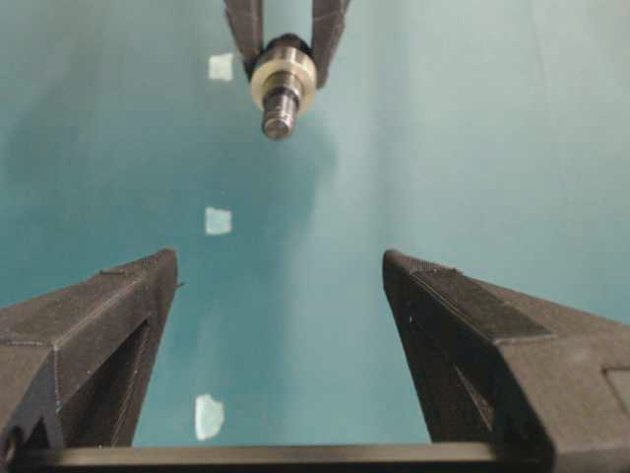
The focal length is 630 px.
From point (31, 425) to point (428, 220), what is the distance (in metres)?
0.231

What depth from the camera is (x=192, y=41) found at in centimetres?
30.9

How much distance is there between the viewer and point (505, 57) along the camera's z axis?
0.329 m

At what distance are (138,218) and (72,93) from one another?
0.235 feet

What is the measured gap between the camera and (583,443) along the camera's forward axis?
6.6 centimetres

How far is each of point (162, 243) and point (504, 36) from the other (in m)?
0.211

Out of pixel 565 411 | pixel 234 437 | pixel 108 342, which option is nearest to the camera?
pixel 565 411

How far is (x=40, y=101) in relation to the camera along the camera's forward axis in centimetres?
28.6

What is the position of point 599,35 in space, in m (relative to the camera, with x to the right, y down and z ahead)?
(0.164, -0.108, 0.344)

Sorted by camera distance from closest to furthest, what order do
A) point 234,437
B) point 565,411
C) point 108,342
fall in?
point 565,411 → point 108,342 → point 234,437

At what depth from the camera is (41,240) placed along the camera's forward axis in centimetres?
26.1

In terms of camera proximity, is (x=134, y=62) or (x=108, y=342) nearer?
(x=108, y=342)

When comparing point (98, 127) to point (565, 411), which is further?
point (98, 127)

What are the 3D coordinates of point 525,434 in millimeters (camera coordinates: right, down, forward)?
(26, 24, 74)

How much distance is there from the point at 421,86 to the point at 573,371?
25.5 cm

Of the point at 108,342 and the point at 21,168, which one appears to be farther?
the point at 21,168

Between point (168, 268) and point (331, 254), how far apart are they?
5.32 inches

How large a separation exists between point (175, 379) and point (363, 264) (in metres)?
0.093

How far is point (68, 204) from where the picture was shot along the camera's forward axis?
26.9 centimetres

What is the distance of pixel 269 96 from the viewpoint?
0.207m

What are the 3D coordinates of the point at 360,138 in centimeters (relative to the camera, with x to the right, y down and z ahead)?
(2.7, -4.5, 29.9)

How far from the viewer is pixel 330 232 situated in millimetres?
278

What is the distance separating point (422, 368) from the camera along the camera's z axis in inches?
5.25
